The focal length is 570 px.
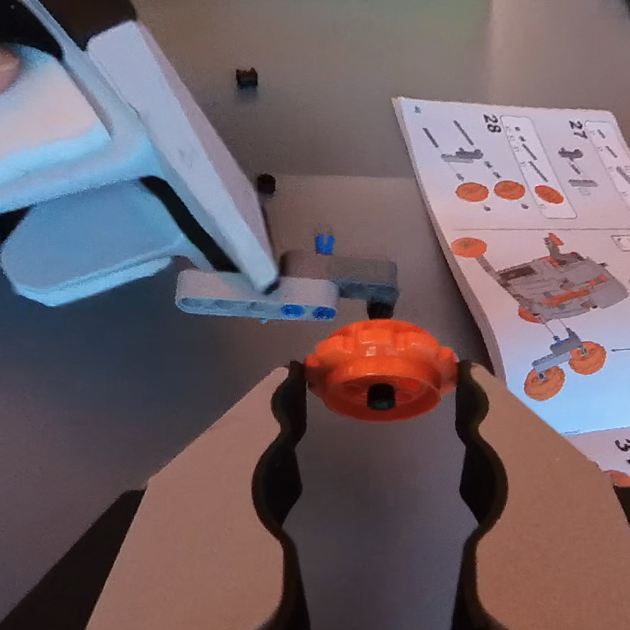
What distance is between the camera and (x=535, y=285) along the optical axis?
221 millimetres

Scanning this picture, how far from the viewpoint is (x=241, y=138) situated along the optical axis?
0.870 ft

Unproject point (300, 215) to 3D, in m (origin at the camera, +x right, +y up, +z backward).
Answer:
(-0.003, 0.037, -0.244)

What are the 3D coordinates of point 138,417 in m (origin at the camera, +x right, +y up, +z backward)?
(-0.054, -0.034, -0.183)

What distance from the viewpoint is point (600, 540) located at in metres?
0.07

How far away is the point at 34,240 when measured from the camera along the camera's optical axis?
17.3 cm

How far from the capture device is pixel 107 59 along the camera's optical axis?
145 mm

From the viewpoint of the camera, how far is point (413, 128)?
282mm

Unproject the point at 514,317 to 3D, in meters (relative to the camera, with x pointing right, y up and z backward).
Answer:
(0.075, -0.002, -0.205)

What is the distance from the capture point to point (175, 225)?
171 millimetres

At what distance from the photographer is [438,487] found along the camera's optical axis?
0.585 ft

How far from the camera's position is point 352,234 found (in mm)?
241
